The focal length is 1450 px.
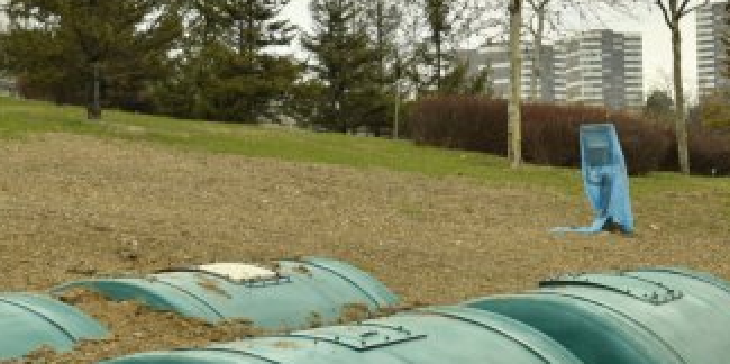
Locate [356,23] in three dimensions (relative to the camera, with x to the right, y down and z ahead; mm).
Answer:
(-312, -5276, 48566)

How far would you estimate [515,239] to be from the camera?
1575 centimetres

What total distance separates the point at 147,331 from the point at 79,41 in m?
19.5

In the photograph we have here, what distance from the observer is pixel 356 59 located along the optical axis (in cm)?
4743

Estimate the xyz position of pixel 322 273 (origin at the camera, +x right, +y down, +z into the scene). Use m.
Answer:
(-0.29, 0.61, 9.66)

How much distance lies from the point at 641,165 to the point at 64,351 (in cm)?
2439

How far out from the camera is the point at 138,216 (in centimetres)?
1437

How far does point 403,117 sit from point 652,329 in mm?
39423

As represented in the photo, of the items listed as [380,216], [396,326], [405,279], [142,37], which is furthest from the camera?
[142,37]

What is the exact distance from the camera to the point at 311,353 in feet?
18.0

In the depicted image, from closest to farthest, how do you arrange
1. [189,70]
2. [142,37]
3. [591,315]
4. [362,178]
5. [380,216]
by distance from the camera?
1. [591,315]
2. [380,216]
3. [362,178]
4. [142,37]
5. [189,70]

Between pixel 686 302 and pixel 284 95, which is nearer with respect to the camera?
pixel 686 302

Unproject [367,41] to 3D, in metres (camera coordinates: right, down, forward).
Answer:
(0.06, -4.62, 47.97)

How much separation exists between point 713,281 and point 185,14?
40.3 metres

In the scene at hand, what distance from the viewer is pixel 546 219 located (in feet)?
59.9

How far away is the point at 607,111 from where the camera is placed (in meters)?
35.2

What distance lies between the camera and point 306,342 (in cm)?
571

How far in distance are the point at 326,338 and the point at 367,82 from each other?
42.5 m

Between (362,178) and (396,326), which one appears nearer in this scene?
(396,326)

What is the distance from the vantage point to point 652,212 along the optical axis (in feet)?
66.6

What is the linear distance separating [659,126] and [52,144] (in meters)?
17.9

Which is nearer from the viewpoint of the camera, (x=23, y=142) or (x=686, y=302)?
(x=686, y=302)

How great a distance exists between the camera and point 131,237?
1274 cm
